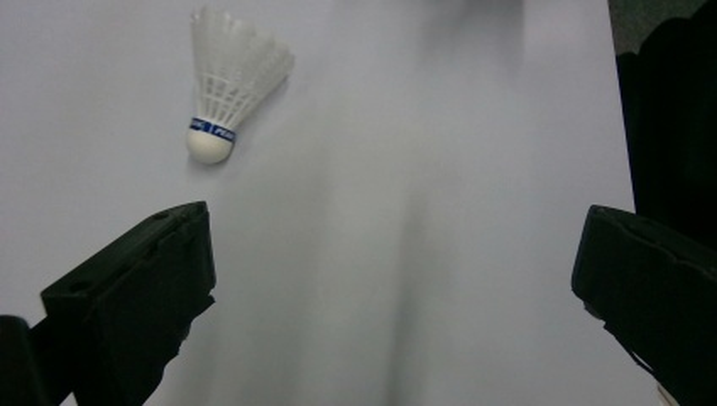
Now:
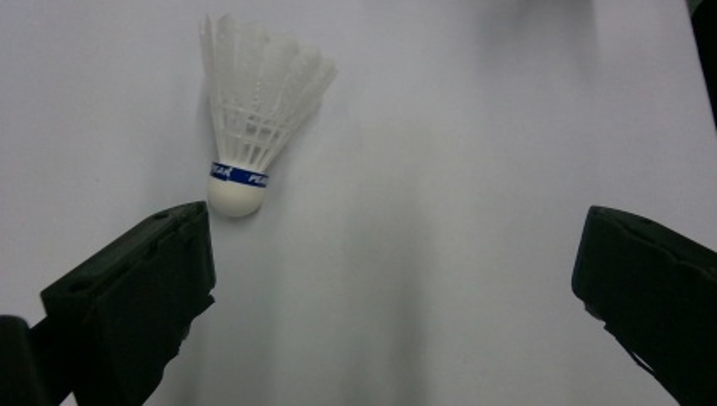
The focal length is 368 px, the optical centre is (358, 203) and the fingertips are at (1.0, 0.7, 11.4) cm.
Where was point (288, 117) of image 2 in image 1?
[249, 86]
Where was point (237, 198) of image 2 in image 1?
[210, 148]
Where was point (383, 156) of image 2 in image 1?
[332, 127]
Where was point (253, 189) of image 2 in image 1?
[224, 142]
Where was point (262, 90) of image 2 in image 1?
[228, 63]
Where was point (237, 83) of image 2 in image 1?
[210, 57]
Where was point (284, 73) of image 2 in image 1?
[244, 50]
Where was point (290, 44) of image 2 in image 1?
[248, 28]
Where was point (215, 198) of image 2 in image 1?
[192, 146]
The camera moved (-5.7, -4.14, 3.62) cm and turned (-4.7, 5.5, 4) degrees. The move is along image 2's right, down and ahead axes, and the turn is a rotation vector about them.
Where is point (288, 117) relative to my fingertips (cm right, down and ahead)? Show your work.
Same point in image 1: (249, 86)
Lens distortion: small
Corrected for the turn = (249, 86) rotated by (4.7, -5.5, -4) degrees = (196, 57)
Disparity in x = 196 - 288 = -92 px
Pixels from centre = 196 - 358 = -162 px
Depth = (focal length * move right - pixels from centre * move ahead) / disparity = (368 * (-5.7) - (-162) * 3.62) / (-92) = (-2097.6 - (-586.44)) / (-92) = -1511.16 / (-92) = 16.4 cm
Right of the camera = (x - centre x) * depth / focal length = (288 - 358) * 16.4 / 368 = -3.1 cm
Down from the camera = (y - centre y) * depth / focal length = (117 - 203) * 16.4 / 368 = -3.8 cm
From the fingertips = (right, down, depth) - fingertips = (-3.1, -3.8, 16.4) - (1.0, 0.7, 11.4) = (-4.1, -4.5, 5.0) cm
Would closing now pinch that exact spot? no
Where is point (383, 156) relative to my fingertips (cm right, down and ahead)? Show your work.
Same point in image 1: (332, 127)
Lens distortion: small
Corrected for the turn = (332, 127) rotated by (4.7, -5.5, -4) degrees = (289, 97)
Disparity in x = 289 - 383 = -94 px
Pixels from centre = 289 - 358 = -69 px
Depth = (focal length * move right - pixels from centre * move ahead) / disparity = (368 * (-5.7) - (-69) * 3.62) / (-94) = (-2097.6 - (-249.78)) / (-94) = -1847.82 / (-94) = 19.7 cm
Right of the camera = (x - centre x) * depth / focal length = (383 - 358) * 19.7 / 368 = 1.3 cm
Down from the camera = (y - centre y) * depth / focal length = (156 - 203) * 19.7 / 368 = -2.5 cm
From the fingertips = (right, down, depth) - fingertips = (1.3, -2.5, 19.7) - (1.0, 0.7, 11.4) = (0.3, -3.2, 8.3) cm
Would closing now pinch that exact spot? no
